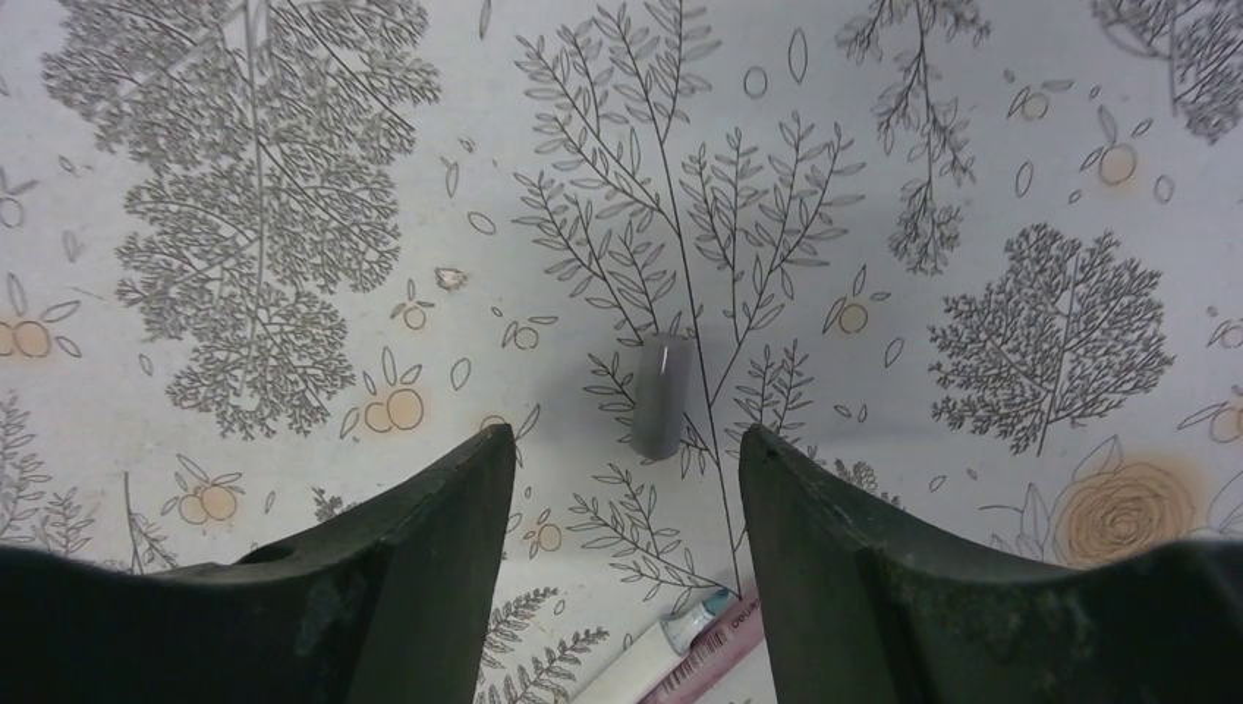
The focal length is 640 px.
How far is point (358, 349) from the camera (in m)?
0.162
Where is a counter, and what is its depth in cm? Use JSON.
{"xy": [264, 220], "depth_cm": 15.4}
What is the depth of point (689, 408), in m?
0.166
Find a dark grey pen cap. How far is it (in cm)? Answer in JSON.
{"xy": [663, 393], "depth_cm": 15.9}
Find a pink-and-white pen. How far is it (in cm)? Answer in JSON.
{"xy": [717, 647], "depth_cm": 17.3}
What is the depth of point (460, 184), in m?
0.152
